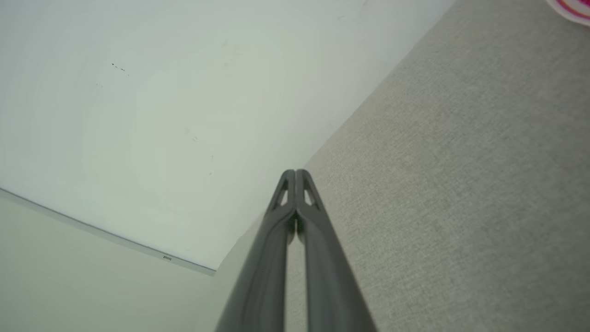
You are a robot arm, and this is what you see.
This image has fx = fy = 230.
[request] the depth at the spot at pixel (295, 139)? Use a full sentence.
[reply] From the viewpoint of this photo, the spot at pixel (295, 139) is 67.8 cm away.
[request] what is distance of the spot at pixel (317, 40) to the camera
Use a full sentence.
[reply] The spot at pixel (317, 40) sits 52.6 cm from the camera.
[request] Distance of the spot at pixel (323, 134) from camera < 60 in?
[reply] Yes.
